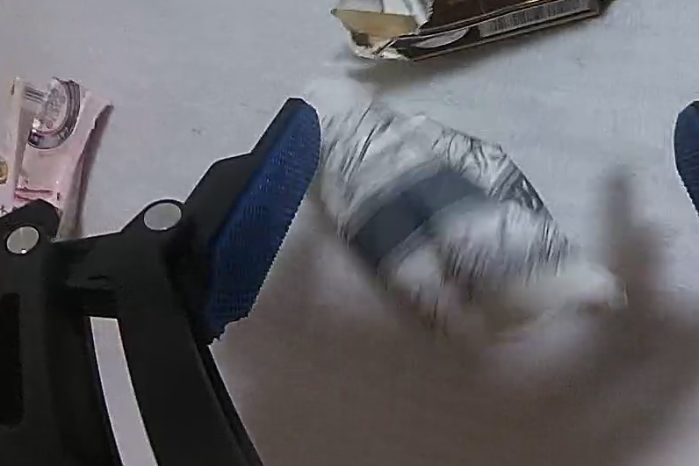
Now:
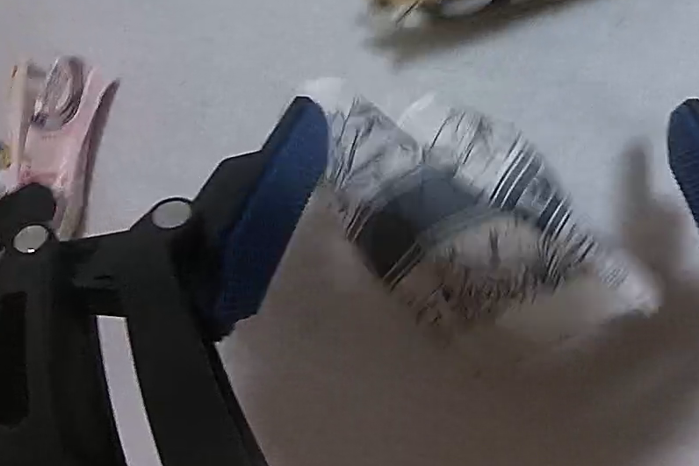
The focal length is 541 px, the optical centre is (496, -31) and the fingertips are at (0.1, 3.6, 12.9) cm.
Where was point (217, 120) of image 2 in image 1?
[207, 143]
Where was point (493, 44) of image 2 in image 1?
[464, 77]
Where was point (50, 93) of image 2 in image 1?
[47, 113]
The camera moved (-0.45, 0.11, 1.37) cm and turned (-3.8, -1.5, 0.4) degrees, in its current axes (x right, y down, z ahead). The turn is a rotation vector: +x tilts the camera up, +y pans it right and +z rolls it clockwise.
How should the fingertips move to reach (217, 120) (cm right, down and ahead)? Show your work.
In image 1: (207, 143)
Lens distortion: too large to triangulate
Depth by eye ~ 17.3 cm
Right of the camera ~ -10.2 cm
Down from the camera ~ 5.5 cm
From the fingertips = (right, down, depth) - fingertips = (-10.2, 5.5, 17.3) - (0.1, 3.6, 12.9) = (-10.3, 1.9, 4.4) cm
Is that point where the fingertips would close? no
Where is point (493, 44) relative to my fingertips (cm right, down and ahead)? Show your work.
In image 1: (464, 77)
Lens distortion: small
Corrected for the turn = (464, 77) rotated by (3.8, 1.5, -0.4) degrees = (479, 40)
Parallax in x = 479 - 493 = -14 px
Pixels from centre = 479 - 496 = -17 px
Depth = (focal length * move right - pixels from centre * move ahead) / parallax = (541 * (-0.45) - (-17) * 1.37) / (-14) = (-243.45 - (-23.29)) / (-14) = -220.16 / (-14) = 15.7 cm
Right of the camera = (x - centre x) * depth / focal length = (493 - 496) * 15.7 / 541 = -0.1 cm
Down from the camera = (y - centre y) * depth / focal length = (44 - (-31)) * 15.7 / 541 = 2.2 cm
From the fingertips = (right, down, depth) - fingertips = (-0.1, 2.2, 15.7) - (0.1, 3.6, 12.9) = (-0.2, -1.4, 2.8) cm
Is that point where the fingertips would close? no
